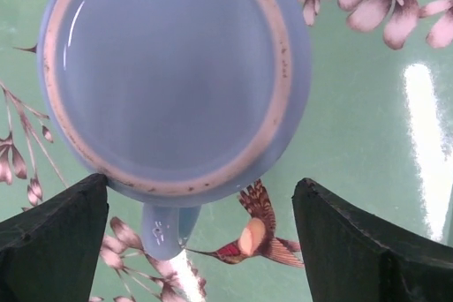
(1) Which direction, right or left, takes the gripper closer to the handle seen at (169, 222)?
Solution: left
(2) What should the robot do to move the handle seen at (169, 222) to where the mug seen at (174, 43) is? Give the distances along the camera's left/right, up/down and forward/back. Use mm.
Solution: 4 mm right; 67 mm up; 26 mm back
